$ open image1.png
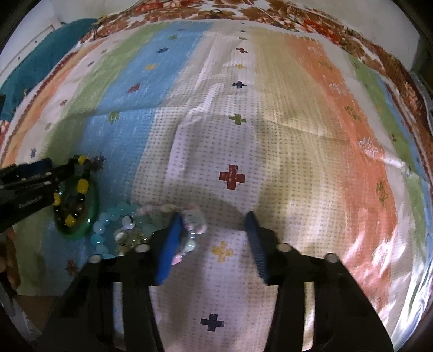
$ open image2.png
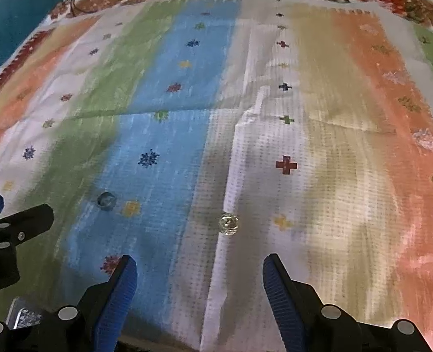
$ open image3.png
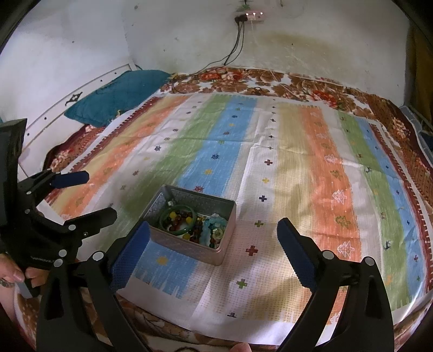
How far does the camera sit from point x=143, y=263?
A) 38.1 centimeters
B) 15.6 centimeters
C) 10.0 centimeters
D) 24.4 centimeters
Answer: D)
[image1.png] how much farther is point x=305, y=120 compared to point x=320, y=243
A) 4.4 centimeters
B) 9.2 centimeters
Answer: A)
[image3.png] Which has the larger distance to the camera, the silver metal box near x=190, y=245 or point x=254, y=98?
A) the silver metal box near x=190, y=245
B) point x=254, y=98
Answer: B)
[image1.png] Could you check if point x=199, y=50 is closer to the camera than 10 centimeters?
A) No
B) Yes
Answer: A)
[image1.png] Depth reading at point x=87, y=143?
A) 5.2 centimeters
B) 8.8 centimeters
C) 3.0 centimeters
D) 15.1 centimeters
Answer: D)
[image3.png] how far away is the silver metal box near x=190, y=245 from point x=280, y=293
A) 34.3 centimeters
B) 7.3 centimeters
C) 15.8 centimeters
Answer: C)
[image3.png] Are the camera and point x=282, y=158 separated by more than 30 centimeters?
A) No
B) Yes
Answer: B)
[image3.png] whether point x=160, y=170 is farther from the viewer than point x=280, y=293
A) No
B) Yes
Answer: B)
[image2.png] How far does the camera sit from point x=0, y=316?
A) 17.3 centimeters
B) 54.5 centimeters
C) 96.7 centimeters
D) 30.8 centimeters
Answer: A)
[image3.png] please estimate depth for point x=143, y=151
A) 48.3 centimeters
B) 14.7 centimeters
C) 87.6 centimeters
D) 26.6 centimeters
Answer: A)
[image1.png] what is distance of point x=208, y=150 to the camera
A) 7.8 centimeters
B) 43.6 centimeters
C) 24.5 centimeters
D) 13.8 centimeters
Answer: D)
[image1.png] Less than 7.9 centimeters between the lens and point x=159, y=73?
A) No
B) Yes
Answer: A)
